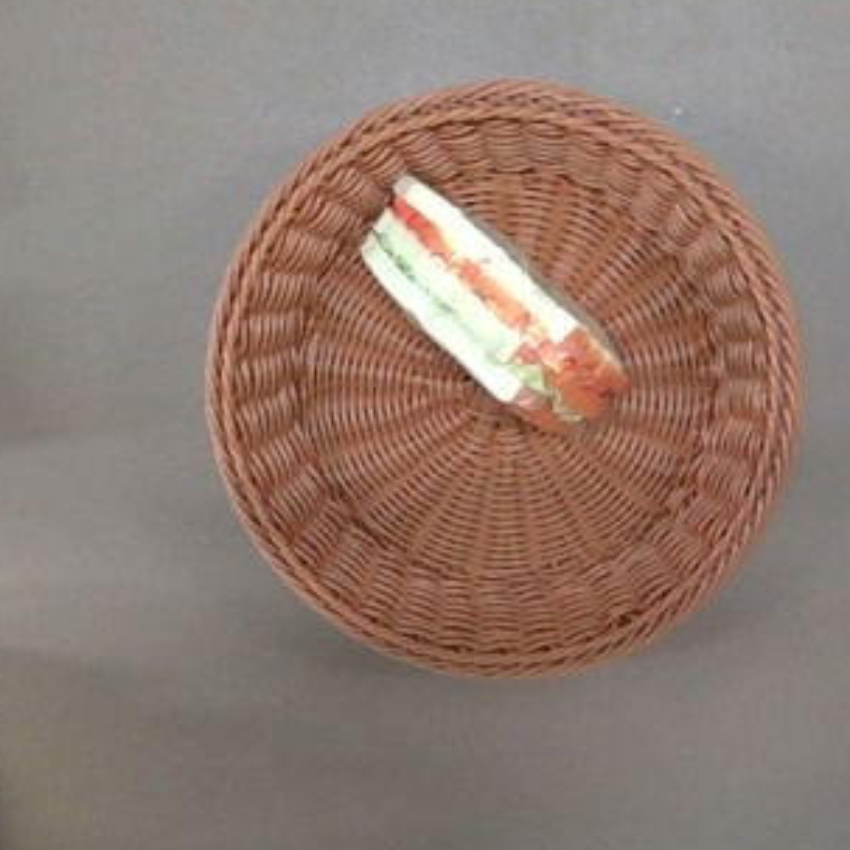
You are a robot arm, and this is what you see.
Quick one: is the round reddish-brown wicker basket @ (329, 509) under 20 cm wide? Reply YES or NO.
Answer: NO
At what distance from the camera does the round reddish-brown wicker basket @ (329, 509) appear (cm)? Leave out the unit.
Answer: 59.1
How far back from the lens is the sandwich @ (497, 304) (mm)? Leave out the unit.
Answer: 467
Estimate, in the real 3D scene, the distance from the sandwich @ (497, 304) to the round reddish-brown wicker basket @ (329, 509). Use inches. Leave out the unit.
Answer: 6.9
